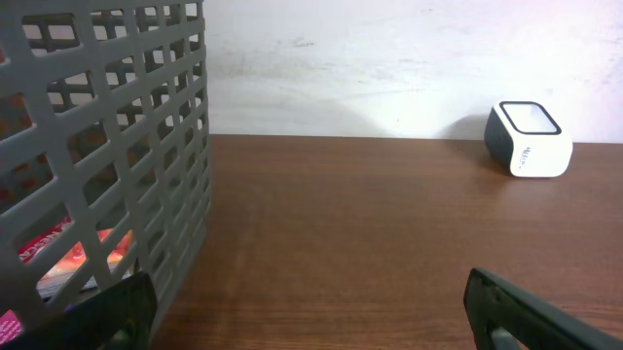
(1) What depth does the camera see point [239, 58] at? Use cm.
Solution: about 57.5 centimeters
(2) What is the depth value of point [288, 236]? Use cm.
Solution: about 36.9 centimeters
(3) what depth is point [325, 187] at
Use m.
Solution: about 0.463 meters
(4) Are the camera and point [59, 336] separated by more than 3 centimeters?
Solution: yes
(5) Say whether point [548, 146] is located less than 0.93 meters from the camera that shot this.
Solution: yes
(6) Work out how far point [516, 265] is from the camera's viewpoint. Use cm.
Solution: about 33.3 centimeters
